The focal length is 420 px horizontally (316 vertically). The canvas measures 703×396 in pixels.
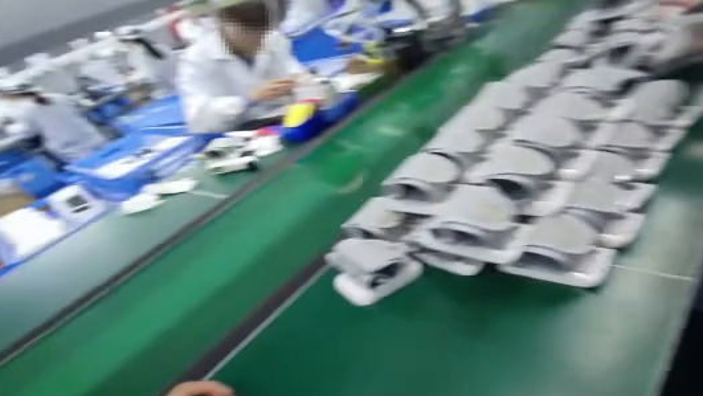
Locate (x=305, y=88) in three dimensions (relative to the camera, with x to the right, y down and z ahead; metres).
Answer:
(-0.127, -0.369, 1.096)

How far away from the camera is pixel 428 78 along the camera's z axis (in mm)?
1413

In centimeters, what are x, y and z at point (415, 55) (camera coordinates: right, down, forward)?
(18.6, -58.7, 139.9)

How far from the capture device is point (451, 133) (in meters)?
0.56

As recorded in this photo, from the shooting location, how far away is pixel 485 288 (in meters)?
0.49

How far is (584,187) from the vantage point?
484 mm

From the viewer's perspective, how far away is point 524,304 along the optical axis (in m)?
0.49

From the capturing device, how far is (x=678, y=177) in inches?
21.93

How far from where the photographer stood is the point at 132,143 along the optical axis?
1.92 metres

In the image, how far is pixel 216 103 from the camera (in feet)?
4.42

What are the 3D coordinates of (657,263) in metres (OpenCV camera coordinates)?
(0.295, 0.088, 0.452)

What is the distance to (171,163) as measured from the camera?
1.35 meters
